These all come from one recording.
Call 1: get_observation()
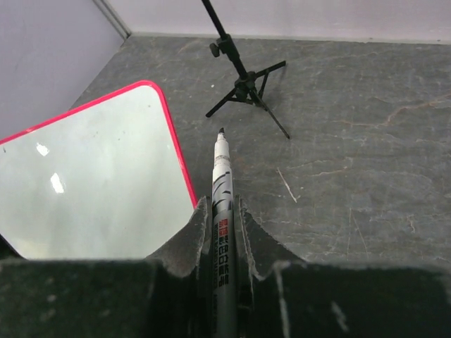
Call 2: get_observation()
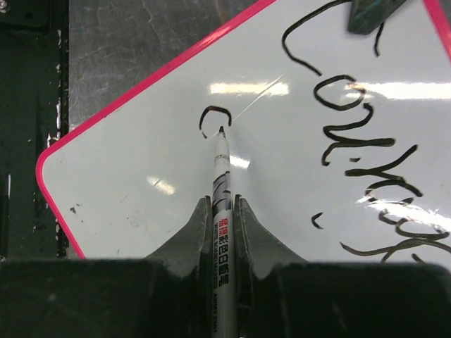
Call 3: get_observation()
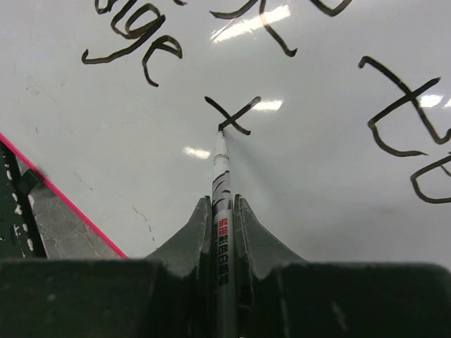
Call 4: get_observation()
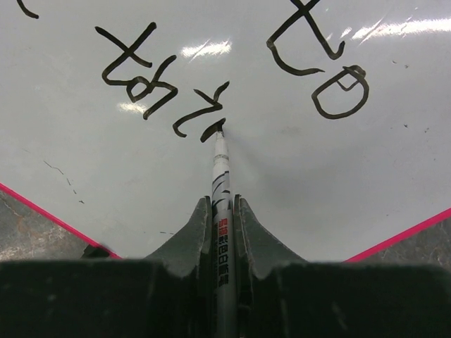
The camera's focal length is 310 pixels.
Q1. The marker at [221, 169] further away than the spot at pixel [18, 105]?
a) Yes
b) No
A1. b

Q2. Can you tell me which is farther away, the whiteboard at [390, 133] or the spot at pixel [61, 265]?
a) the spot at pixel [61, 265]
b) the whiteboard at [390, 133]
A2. b

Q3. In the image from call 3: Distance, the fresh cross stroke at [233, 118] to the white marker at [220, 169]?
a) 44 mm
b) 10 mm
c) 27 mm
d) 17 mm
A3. a

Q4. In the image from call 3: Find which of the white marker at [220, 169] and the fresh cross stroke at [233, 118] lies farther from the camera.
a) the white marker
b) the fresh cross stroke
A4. b

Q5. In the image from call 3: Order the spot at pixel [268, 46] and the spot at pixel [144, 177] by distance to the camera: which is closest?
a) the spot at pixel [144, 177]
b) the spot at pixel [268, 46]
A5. b

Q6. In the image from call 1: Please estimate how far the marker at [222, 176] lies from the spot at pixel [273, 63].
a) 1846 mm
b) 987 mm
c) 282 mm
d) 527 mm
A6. d

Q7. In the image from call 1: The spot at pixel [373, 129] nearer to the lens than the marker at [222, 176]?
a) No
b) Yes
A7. a

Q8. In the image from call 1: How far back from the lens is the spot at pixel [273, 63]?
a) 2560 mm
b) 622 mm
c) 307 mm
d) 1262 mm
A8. b

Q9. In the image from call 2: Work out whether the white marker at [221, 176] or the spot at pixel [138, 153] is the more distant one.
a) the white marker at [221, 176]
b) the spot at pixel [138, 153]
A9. b

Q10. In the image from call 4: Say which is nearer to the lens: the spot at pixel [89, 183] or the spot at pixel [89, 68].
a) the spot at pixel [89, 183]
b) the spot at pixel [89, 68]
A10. b

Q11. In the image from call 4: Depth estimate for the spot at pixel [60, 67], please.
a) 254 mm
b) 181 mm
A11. b

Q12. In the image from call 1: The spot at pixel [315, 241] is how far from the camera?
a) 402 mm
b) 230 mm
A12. a

